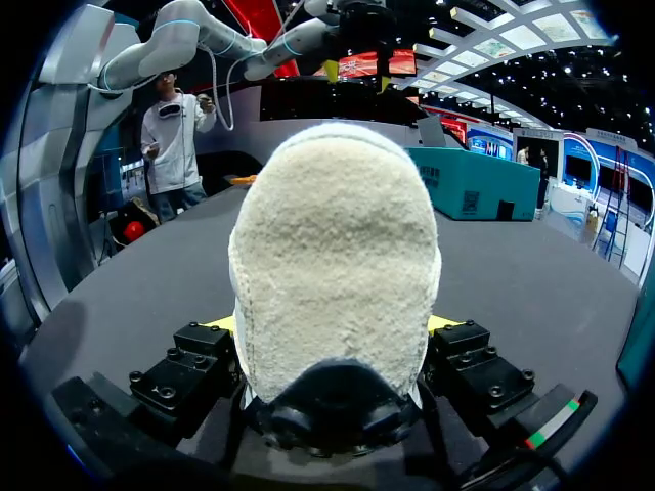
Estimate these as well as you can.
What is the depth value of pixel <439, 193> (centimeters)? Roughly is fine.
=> I'd estimate 43cm.
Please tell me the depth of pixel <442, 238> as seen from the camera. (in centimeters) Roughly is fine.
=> Around 30cm.
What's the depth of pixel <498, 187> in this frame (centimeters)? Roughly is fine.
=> The depth is 35cm.
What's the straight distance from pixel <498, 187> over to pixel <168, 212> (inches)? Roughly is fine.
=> About 66in apart.
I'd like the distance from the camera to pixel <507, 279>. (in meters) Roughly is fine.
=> It's 0.18m away.
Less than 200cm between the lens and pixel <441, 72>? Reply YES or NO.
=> NO
